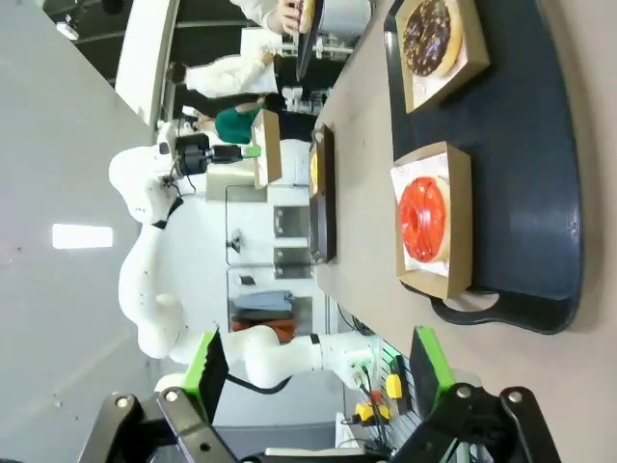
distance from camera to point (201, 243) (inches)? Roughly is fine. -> 164 inches
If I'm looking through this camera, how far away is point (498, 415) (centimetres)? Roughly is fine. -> 8 centimetres
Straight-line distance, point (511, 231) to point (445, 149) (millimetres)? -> 94 millimetres
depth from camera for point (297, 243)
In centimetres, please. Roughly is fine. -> 429 centimetres
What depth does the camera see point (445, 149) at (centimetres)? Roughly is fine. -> 29 centimetres
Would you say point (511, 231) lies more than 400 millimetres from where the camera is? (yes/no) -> No
